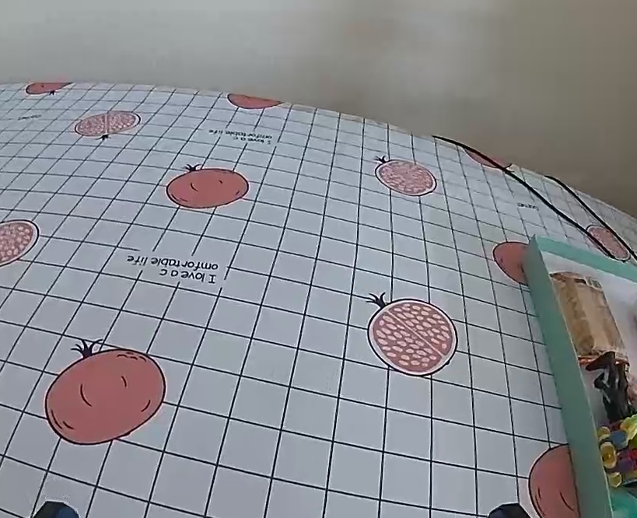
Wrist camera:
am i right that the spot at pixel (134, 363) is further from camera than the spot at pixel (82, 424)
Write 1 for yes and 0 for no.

1

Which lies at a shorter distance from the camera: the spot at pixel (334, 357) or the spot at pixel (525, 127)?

the spot at pixel (334, 357)

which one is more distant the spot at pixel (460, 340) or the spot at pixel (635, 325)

the spot at pixel (635, 325)

